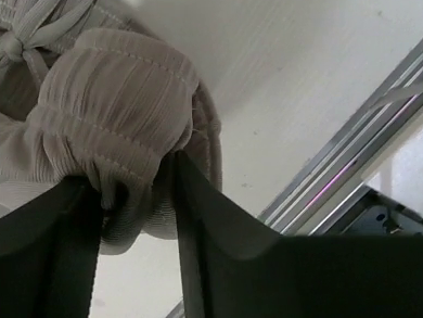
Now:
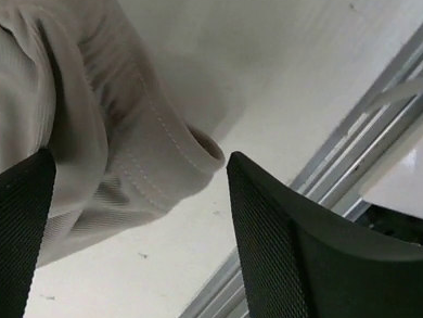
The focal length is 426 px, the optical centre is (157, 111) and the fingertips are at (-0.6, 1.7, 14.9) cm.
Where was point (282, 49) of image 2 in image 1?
[324, 41]
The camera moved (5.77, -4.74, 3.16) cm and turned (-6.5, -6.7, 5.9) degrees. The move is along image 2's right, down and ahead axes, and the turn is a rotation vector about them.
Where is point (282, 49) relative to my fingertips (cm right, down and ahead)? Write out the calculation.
Same point in image 1: (324, 41)
Lens distortion: small
With the camera's turn undone = (324, 41) rotated by (6.5, 6.7, -5.9) degrees = (379, -36)
Disparity in x = 379 - 282 = 97 px
Pixels from centre = 379 - 157 = 222 px
Depth = (focal length * move right - pixels from centre * move ahead) / disparity = (426 * 5.77 - 222 * 3.16) / 97 = (2458.02 - 701.52) / 97 = 1756.5 / 97 = 18.1 cm
Right of the camera = (x - centre x) * depth / focal length = (282 - 157) * 18.1 / 426 = 5.3 cm
Down from the camera = (y - centre y) * depth / focal length = (49 - 111) * 18.1 / 426 = -2.6 cm
Offset = (right, down, depth) - fingertips = (5.3, -2.6, 18.1) - (-0.6, 1.7, 14.9) = (5.9, -4.3, 3.2) cm
Would the fingertips close on that exact spot? no
